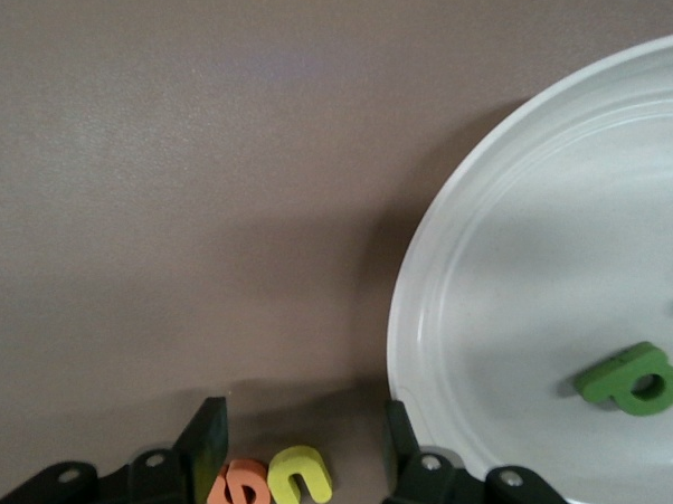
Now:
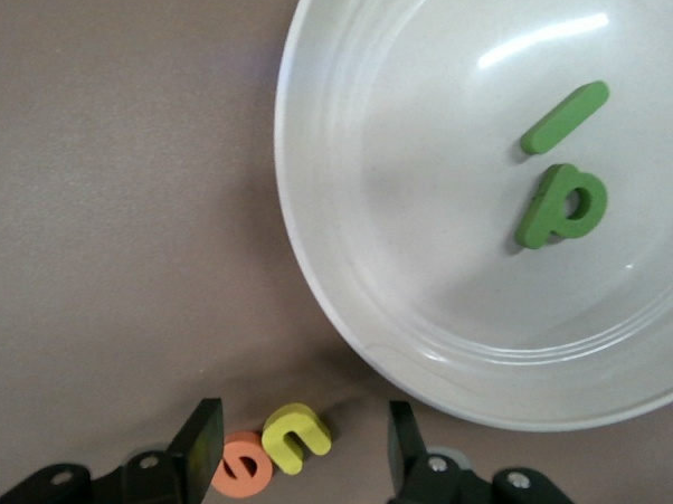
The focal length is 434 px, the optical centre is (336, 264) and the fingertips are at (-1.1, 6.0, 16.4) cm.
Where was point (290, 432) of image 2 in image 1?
[296, 474]
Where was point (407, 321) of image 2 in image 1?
[438, 386]
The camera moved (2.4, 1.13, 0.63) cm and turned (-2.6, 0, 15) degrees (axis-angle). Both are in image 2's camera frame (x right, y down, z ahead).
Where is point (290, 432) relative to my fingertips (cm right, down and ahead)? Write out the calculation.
In image 1: (296, 474)
Lens distortion: small
With the camera's turn undone = (296, 474) rotated by (2.6, 0, -15) degrees = (349, 453)
Disparity in x = 349 - 290 = 59 px
Pixels from centre = 349 - 336 = 13 px
Depth = (focal length * move right - pixels from centre * move ahead) / disparity = (434 * 2.4 - 13 * 0.63) / 59 = (1041.6 - 8.19) / 59 = 1033.41 / 59 = 17.5 cm
Right of the camera = (x - centre x) * depth / focal length = (290 - 336) * 17.5 / 434 = -1.9 cm
Down from the camera = (y - centre y) * depth / focal length = (432 - 264) * 17.5 / 434 = 6.8 cm
Offset = (right, down, depth) - fingertips = (-1.9, 6.8, 17.5) - (-1.1, 6.0, 16.4) = (-0.8, 0.8, 1.1) cm
Would the fingertips close on that exact spot? maybe
